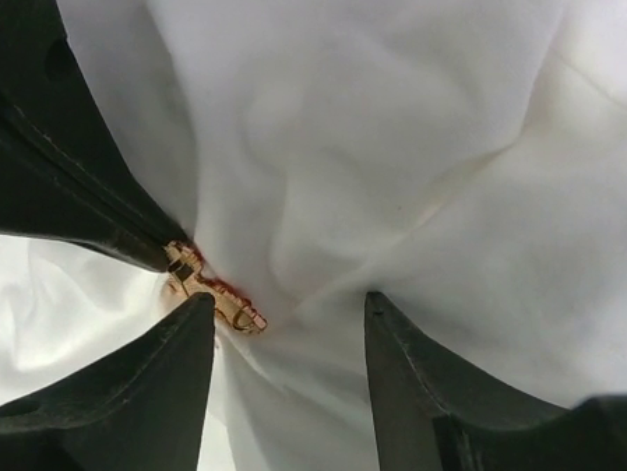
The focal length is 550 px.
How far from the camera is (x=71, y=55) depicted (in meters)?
0.099

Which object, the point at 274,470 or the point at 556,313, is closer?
the point at 556,313

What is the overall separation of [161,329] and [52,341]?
12.0 centimetres

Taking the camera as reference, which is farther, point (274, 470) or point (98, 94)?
point (274, 470)

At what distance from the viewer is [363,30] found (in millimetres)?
133

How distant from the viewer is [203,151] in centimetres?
15.7

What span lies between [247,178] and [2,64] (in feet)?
0.262

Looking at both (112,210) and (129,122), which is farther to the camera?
(129,122)

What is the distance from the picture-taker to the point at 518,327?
5.57 inches

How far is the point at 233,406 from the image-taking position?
0.188m

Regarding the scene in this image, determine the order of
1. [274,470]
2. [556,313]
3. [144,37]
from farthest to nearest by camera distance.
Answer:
1. [274,470]
2. [144,37]
3. [556,313]

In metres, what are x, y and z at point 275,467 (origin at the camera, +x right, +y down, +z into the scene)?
(-0.013, 0.081, 0.190)

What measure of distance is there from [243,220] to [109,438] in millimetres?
93

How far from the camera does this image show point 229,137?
0.153 meters

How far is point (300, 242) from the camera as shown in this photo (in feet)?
0.499

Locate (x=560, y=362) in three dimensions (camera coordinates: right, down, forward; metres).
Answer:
(0.064, 0.033, 0.142)

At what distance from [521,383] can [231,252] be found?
3.46 inches

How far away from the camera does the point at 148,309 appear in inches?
7.52

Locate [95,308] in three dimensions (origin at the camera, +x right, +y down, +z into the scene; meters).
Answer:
(-0.079, 0.026, 0.199)

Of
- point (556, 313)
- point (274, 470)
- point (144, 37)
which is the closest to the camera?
point (556, 313)

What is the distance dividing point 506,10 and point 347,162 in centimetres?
5.0

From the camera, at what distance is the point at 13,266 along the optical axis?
20.7cm

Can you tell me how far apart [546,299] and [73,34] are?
156 mm
